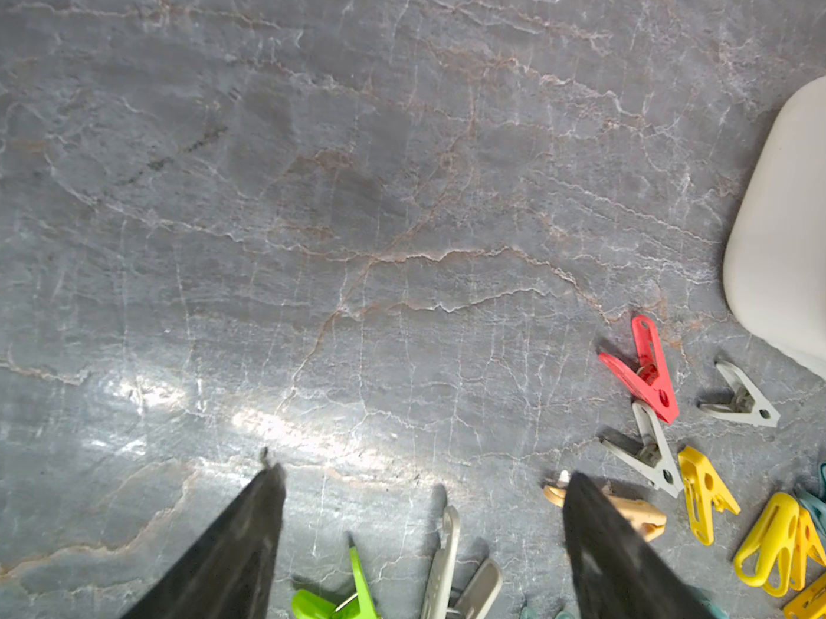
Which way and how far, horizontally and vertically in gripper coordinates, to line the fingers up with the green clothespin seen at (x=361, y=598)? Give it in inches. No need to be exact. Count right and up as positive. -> [-1, -4]
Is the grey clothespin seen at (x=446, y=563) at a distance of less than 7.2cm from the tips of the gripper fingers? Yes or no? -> no
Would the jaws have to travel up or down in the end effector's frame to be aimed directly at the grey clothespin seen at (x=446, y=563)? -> down
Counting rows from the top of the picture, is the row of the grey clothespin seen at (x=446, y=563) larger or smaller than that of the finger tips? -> larger
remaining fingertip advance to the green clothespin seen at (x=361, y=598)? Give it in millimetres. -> 26
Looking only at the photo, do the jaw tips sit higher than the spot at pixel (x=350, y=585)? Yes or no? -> yes
